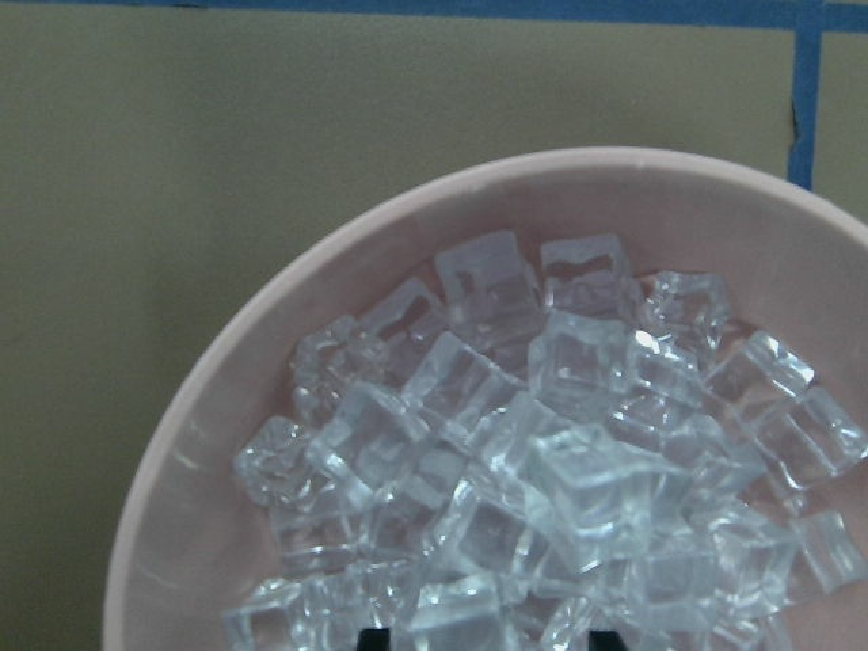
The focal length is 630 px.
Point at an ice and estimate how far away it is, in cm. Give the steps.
Pixel: (577, 356)
Endpoints: (569, 415), (584, 318)
Apparent size = √((584 - 569)² + (415 - 318)²) = 98 px
Actual size ≈ 2.7 cm
Distance = focal length × actual size / apparent size = 630 × 2.7 / 98 = 17.4 cm
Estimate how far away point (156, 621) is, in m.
0.131
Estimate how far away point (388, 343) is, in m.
0.170
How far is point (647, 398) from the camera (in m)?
0.172
